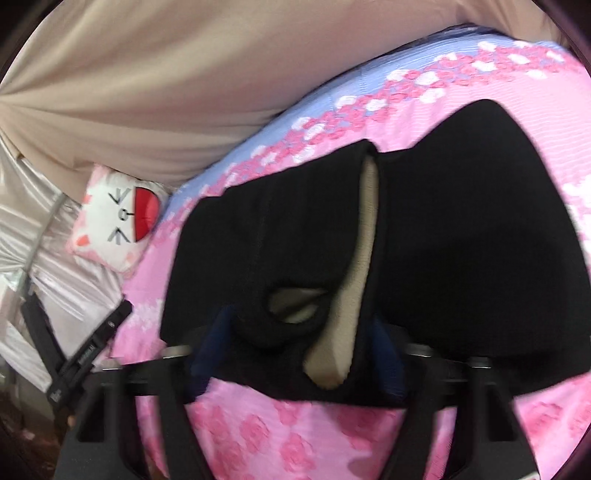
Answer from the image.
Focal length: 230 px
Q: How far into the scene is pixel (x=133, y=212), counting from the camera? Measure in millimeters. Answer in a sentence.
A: From the lens, pixel (x=133, y=212) is about 608 millimeters away.
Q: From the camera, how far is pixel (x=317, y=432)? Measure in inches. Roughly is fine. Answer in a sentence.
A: The distance from the camera to pixel (x=317, y=432) is 4 inches.
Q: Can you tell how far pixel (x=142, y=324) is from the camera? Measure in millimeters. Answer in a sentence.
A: From the lens, pixel (x=142, y=324) is about 382 millimeters away.
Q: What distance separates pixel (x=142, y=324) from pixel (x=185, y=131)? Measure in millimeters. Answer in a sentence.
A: The distance of pixel (x=142, y=324) from pixel (x=185, y=131) is about 436 millimeters.
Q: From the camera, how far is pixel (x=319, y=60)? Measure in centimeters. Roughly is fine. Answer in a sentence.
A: The distance between the lens and pixel (x=319, y=60) is 28 centimeters.
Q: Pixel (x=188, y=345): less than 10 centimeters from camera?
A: Yep.
